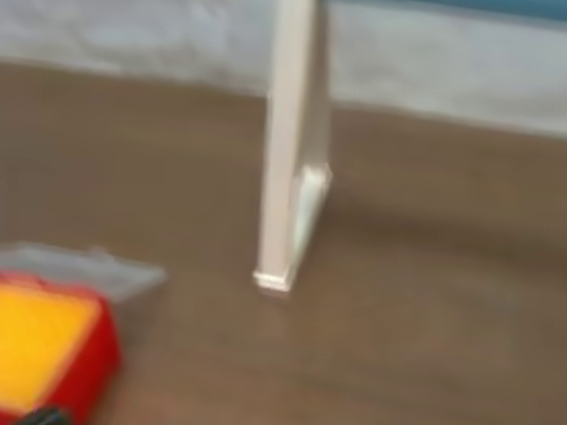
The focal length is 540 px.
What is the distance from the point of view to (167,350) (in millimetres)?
373

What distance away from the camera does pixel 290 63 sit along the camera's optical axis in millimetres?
341

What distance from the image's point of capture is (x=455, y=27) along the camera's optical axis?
0.584m

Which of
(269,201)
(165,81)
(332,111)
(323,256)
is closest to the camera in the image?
(269,201)

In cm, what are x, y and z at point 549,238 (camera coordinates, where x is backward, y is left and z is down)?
(-47.1, -24.1, 2.3)

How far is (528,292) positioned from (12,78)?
0.638 metres

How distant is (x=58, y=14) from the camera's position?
68.9 cm

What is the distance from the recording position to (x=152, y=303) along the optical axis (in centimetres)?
40.7

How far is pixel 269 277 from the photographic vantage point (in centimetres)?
41.1

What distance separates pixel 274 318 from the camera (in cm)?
39.6

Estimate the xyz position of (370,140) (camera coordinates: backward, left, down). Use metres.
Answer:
(-0.595, -0.096, -0.078)

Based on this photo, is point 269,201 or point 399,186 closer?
point 269,201

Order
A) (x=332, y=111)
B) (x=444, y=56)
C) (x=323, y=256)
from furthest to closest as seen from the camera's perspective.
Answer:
1. (x=332, y=111)
2. (x=444, y=56)
3. (x=323, y=256)

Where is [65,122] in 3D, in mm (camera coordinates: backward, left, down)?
(-613, 237, -97)

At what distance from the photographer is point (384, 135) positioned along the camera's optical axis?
0.605 meters

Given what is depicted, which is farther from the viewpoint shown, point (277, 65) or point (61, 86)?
point (61, 86)

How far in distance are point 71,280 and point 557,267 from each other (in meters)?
0.394

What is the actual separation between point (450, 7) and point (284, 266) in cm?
20.6

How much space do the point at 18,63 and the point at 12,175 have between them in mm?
263

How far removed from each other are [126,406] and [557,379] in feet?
0.945

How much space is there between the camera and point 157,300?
1.341ft

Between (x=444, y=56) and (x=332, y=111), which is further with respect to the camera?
(x=332, y=111)

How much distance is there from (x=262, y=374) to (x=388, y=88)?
1.333 feet
